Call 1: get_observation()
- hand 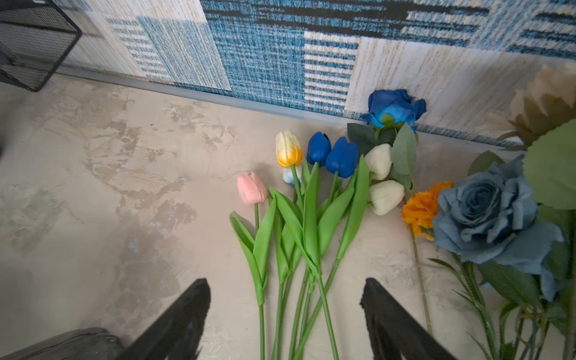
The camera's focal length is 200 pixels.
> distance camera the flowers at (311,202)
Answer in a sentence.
The flowers at (311,202) appear at a camera distance of 22.5 centimeters.
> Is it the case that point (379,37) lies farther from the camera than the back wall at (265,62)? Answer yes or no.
no
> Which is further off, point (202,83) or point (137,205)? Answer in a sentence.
Of point (202,83) and point (137,205), the more distant from the viewpoint is point (202,83).
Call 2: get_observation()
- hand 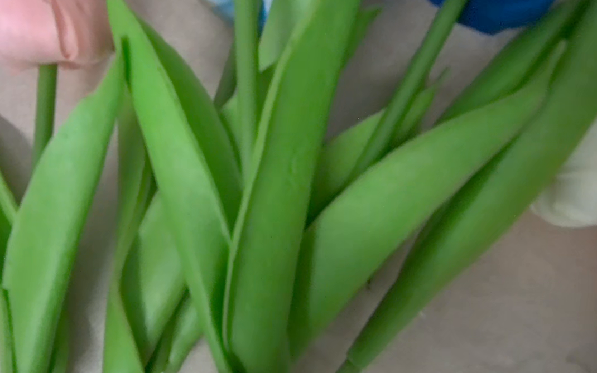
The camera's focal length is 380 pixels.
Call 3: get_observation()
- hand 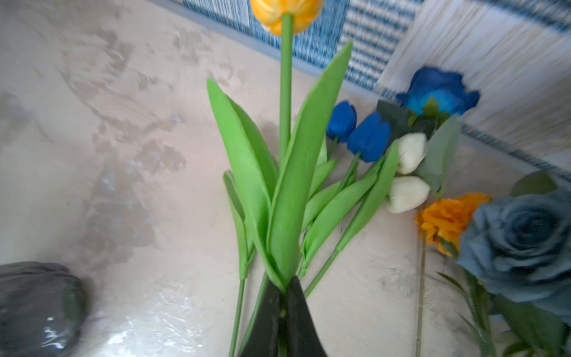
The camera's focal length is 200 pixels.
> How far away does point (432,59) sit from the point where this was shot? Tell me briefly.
The scene depth at point (432,59) is 22.7 centimeters.
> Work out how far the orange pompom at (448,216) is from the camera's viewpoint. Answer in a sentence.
The distance from the camera to the orange pompom at (448,216) comes out to 18.1 centimeters.
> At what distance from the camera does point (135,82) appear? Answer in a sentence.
The distance from the camera to point (135,82) comes out to 27.5 centimeters.
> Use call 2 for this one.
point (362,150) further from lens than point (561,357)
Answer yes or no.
no
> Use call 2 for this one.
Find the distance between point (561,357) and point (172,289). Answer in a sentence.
Measured point to point, point (561,357) and point (172,289) are 12.6 centimeters apart.
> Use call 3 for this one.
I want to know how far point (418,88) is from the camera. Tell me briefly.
Point (418,88) appears at a camera distance of 22.4 centimeters.
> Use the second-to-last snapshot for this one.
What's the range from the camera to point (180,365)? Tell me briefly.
From the lens, point (180,365) is about 10.3 centimeters away.
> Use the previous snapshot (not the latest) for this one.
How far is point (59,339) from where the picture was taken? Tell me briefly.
Point (59,339) lies at roughly 10.1 centimeters from the camera.
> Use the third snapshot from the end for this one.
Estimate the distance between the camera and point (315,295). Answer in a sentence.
The distance from the camera to point (315,295) comes out to 22.9 centimeters.
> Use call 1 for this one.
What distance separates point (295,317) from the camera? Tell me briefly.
Point (295,317) sits 22.1 centimeters from the camera.
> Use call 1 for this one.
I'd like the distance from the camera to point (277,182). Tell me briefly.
The range from the camera to point (277,182) is 29.0 centimeters.
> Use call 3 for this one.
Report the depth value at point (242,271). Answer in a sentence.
The distance from the camera to point (242,271) comes out to 19.7 centimeters.
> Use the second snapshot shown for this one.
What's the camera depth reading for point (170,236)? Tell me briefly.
From the lens, point (170,236) is about 9.2 centimeters away.
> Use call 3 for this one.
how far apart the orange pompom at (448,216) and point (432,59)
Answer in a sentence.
The segment joining the orange pompom at (448,216) and point (432,59) has a length of 16.6 centimeters.
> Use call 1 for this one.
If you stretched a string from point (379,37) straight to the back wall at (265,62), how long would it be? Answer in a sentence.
The estimated distance from the back wall at (265,62) to point (379,37) is 16.0 centimeters.
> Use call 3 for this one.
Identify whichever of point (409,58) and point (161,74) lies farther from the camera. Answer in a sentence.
Out of point (409,58) and point (161,74), the one further from the camera is point (161,74).
